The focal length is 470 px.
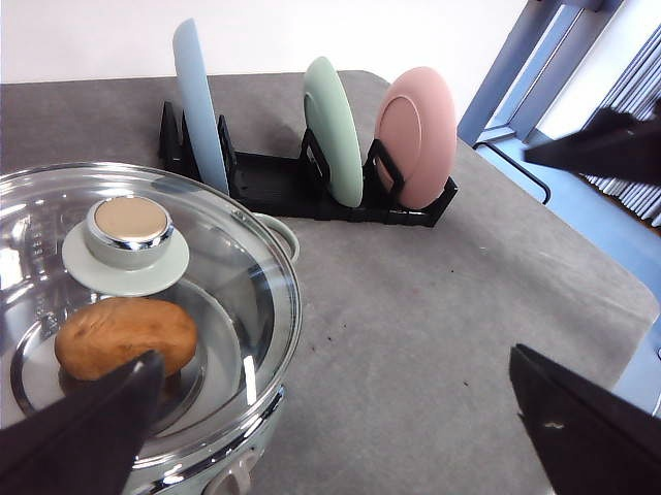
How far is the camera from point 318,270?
0.58 m

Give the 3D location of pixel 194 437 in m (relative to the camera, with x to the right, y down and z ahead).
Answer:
(-0.083, 0.107, 0.263)

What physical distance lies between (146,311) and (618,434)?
32.9 centimetres

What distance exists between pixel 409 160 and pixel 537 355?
1.826 feet

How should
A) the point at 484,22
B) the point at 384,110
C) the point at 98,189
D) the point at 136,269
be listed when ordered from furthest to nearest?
the point at 484,22 → the point at 384,110 → the point at 98,189 → the point at 136,269

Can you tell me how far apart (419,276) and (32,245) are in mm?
452

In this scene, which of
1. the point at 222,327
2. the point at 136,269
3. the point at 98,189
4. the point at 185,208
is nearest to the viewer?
the point at 136,269

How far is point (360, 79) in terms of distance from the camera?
110.2 cm

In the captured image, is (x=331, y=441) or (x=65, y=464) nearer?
(x=65, y=464)

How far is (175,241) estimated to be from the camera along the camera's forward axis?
300mm

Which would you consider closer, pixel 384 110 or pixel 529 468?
pixel 529 468

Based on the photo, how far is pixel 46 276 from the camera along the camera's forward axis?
1.187ft

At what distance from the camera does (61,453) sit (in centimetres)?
8.1

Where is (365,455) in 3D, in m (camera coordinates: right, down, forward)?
(0.019, 0.191, 0.430)

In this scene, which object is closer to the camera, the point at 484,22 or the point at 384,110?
the point at 384,110

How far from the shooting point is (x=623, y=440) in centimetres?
8.2

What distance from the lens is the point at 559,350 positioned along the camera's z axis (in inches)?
25.16

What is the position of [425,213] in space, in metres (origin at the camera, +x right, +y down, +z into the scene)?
(0.126, -0.051, 0.726)

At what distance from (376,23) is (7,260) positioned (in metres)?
0.96

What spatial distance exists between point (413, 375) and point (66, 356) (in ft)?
1.10

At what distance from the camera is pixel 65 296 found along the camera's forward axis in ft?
1.24

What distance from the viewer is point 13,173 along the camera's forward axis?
1.082ft

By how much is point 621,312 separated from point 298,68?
0.78 m
